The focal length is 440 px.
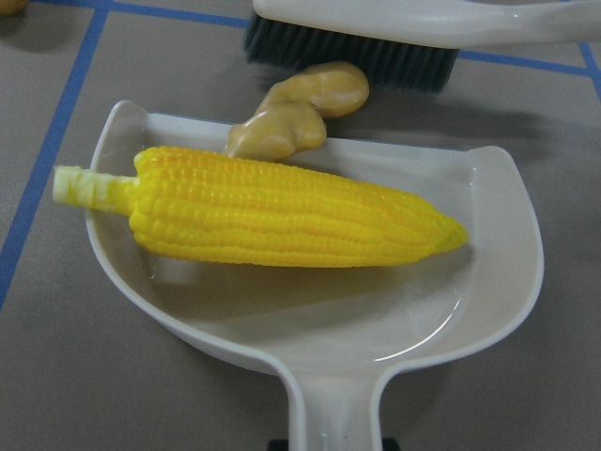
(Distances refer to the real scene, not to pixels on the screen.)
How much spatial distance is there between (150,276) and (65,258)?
4.7 cm

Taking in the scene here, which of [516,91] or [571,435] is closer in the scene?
[571,435]

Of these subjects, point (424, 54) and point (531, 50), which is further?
point (531, 50)

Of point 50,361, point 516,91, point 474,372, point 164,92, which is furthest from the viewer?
point 516,91

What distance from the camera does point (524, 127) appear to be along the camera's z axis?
321 mm

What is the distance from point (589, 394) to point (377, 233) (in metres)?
0.149

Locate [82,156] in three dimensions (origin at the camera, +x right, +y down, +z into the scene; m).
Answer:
(-0.131, -0.043, 0.261)

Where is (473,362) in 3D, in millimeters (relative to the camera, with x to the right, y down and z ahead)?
(93, 72, 235)

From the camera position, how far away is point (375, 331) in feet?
0.767

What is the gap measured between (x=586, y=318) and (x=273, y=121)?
21.5 centimetres

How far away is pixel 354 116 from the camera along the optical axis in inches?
11.97

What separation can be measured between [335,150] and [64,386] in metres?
0.199

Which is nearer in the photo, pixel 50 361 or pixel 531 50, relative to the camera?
pixel 50 361

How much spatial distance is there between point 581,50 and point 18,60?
439 millimetres

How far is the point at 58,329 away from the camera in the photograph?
215mm

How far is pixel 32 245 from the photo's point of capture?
0.761 ft

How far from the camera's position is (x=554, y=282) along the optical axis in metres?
0.264

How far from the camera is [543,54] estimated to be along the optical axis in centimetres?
36.3

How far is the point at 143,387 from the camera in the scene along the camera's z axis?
208mm

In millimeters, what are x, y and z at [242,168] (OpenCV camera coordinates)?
(-26, -26, 193)

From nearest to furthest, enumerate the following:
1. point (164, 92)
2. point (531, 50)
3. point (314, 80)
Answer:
1. point (314, 80)
2. point (164, 92)
3. point (531, 50)

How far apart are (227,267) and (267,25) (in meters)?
0.158

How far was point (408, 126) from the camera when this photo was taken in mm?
307
